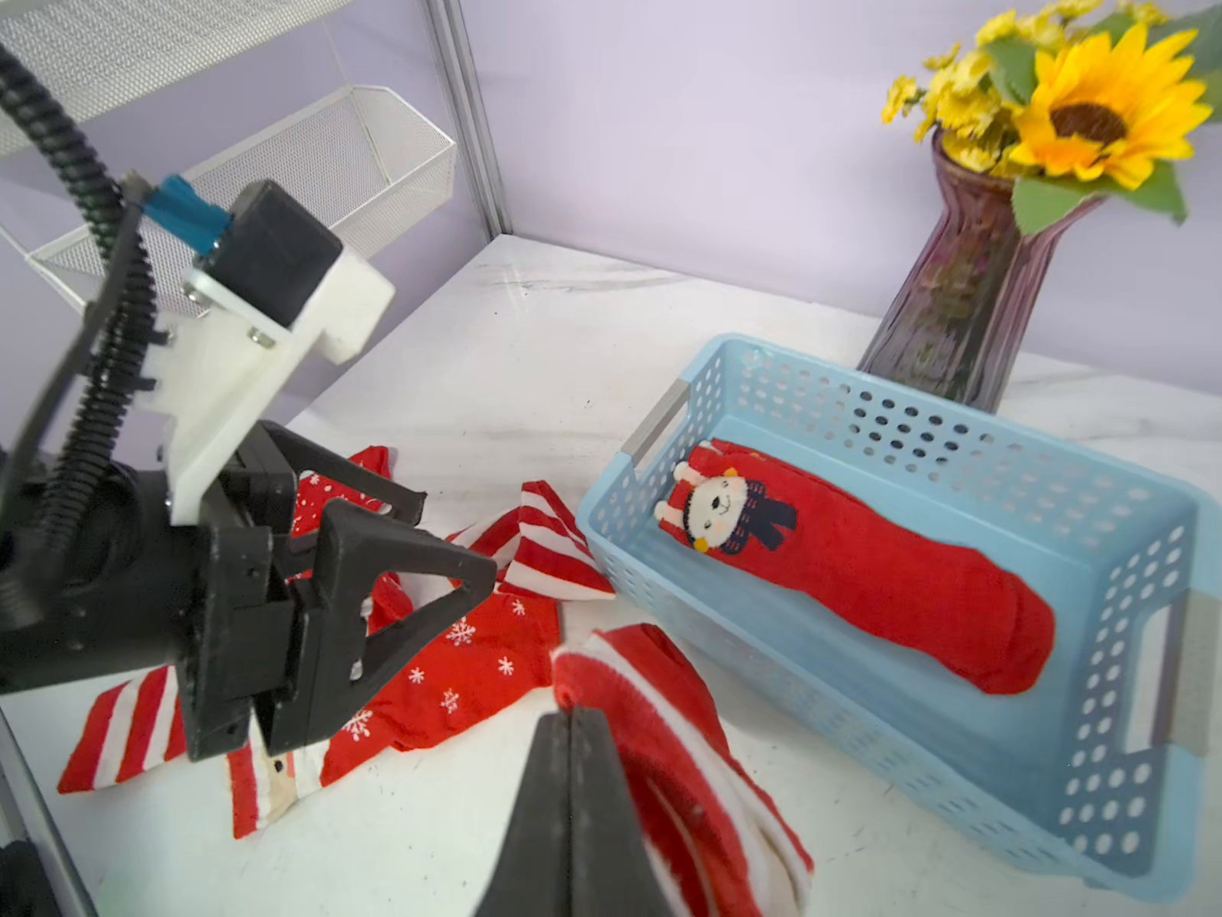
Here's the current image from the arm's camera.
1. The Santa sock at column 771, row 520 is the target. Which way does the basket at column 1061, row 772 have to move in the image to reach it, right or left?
left
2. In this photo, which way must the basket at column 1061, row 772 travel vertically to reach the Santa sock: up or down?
up
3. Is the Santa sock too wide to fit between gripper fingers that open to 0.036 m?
Yes
